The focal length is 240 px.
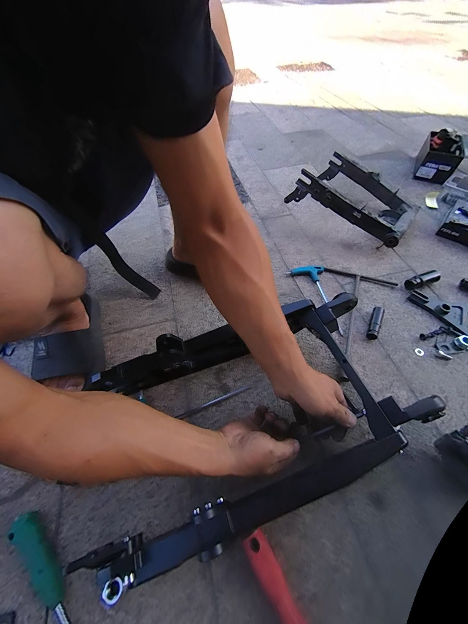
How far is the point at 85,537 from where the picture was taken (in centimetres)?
32.9

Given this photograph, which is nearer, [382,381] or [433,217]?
[382,381]

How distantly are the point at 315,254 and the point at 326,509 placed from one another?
530mm

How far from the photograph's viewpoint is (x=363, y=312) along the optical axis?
52.8cm

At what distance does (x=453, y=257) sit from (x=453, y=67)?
85.85 inches

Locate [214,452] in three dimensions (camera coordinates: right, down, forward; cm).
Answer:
(-2.5, 17.6, 29.9)

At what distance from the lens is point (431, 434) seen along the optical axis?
39.3 centimetres

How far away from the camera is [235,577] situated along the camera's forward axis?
304 mm

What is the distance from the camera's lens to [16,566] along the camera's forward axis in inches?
12.17

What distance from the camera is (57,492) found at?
36.1 centimetres

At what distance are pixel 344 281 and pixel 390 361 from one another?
0.206 meters

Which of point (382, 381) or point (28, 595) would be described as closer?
point (28, 595)

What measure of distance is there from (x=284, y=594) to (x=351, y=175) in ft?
3.110

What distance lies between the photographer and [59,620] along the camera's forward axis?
11.03 inches

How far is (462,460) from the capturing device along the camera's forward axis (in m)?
0.333

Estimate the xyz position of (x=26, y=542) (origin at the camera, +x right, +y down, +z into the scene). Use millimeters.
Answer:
(-279, 310, 321)

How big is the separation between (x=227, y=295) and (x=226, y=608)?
0.382m

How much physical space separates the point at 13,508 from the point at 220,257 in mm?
463

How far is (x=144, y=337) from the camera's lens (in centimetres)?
50.5

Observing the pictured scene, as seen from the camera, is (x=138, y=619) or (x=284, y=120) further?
(x=284, y=120)

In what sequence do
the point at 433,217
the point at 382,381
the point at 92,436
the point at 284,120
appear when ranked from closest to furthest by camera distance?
the point at 92,436 < the point at 382,381 < the point at 433,217 < the point at 284,120

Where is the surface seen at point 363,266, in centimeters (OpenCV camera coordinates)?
(33.1, -11.6, 60.9)

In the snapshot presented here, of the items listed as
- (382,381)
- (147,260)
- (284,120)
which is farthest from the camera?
(284,120)
